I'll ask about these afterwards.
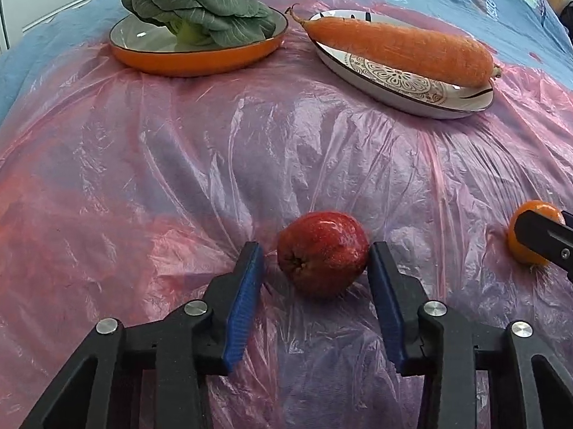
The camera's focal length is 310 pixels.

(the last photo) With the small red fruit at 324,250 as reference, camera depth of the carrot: farther.
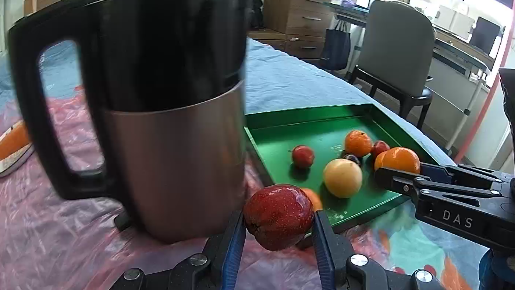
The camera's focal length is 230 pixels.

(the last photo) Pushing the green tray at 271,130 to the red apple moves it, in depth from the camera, closer
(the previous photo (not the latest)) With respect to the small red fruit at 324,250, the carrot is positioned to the right in the frame.
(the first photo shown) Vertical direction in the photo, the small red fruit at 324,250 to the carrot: up.
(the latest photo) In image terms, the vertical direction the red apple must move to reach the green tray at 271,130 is up.
